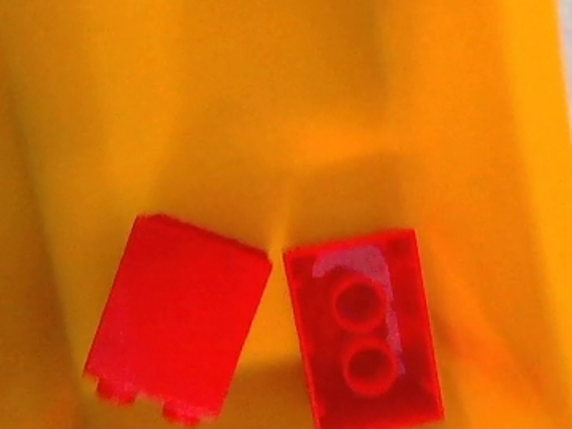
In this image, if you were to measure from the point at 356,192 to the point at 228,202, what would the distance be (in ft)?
0.11

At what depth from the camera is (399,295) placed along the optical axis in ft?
0.49

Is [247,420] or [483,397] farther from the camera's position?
[247,420]

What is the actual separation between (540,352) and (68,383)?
4.68 inches

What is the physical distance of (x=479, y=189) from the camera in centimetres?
12.1

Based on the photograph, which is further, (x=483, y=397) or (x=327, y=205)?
(x=327, y=205)

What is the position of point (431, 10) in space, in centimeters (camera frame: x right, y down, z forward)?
(3.0, -4.2, 13.4)

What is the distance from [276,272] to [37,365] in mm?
64

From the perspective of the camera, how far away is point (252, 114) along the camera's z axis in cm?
17.1

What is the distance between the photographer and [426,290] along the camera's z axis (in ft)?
0.53

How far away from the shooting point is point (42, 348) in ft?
0.50

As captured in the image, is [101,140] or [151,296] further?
[101,140]

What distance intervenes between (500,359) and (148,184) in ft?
0.33

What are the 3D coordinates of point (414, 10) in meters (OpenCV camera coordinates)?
(0.029, -0.045, 0.145)

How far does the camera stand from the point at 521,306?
0.358ft

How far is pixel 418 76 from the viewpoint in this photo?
149mm

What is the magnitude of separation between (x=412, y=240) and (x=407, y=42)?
0.154 ft

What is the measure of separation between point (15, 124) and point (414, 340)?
0.12 metres

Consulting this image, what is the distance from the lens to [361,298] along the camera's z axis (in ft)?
0.49

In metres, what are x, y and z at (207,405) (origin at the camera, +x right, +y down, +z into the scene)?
(-0.018, 0.044, 0.141)

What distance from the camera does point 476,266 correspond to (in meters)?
0.13
